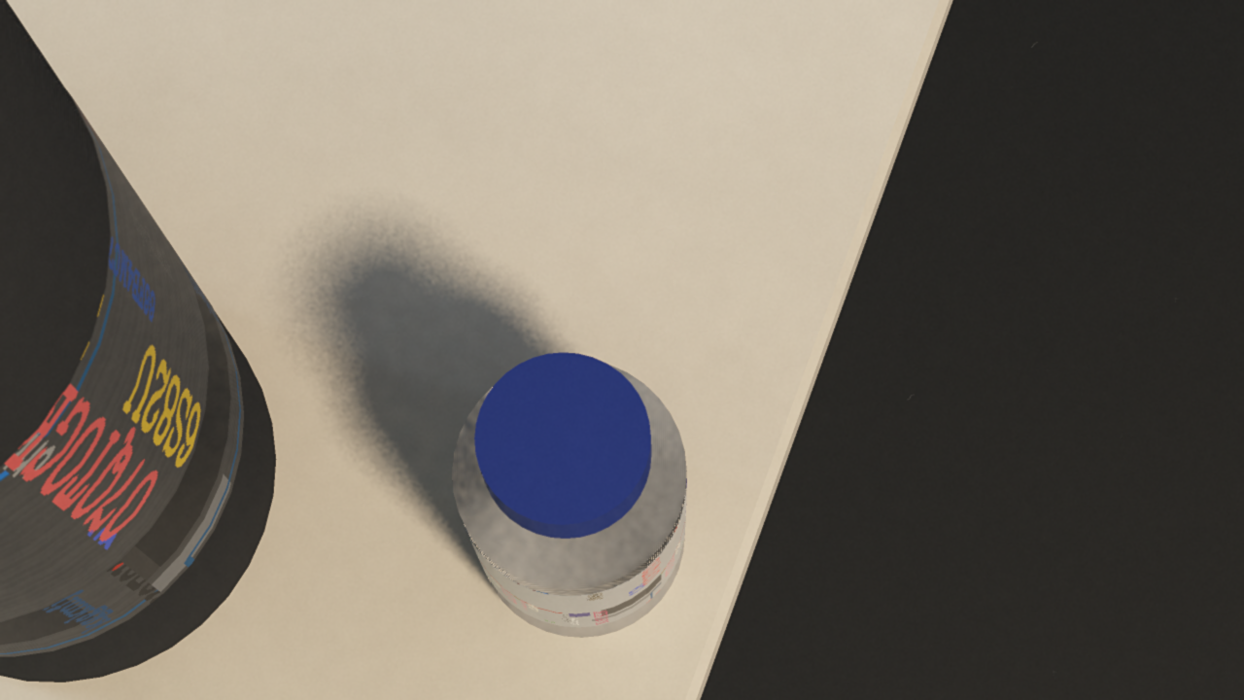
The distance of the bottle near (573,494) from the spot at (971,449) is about 37 inches.
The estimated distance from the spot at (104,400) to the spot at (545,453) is 3 inches.
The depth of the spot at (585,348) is 20 inches.
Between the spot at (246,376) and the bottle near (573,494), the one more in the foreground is the bottle near (573,494).
